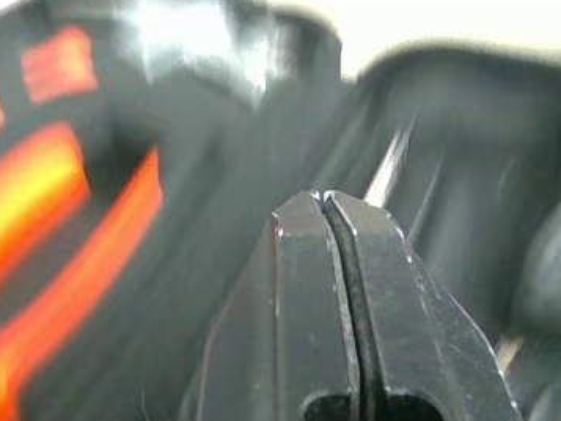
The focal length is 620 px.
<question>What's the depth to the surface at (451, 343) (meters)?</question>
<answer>0.064 m</answer>
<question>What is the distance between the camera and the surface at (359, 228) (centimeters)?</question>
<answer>7.7 cm</answer>
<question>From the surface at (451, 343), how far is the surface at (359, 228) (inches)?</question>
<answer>0.7 in</answer>
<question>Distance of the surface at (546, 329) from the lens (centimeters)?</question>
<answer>15.9 cm</answer>
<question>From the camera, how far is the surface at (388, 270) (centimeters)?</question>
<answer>7.0 cm</answer>
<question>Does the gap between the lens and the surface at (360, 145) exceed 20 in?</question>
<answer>nope</answer>
